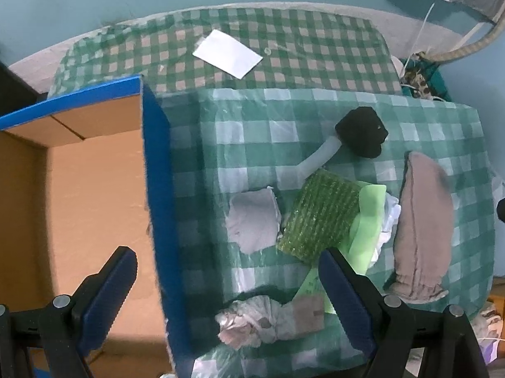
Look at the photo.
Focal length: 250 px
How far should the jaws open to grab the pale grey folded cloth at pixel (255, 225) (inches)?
Approx. 2.5 in
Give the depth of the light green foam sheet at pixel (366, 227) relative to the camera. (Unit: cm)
Approx. 24.3 cm
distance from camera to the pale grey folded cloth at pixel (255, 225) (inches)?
Approx. 10.0 in
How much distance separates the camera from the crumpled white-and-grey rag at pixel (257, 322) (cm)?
Approx. 22.6 cm
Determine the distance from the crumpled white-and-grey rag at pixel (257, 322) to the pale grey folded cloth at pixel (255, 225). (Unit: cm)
Approx. 10.2 cm
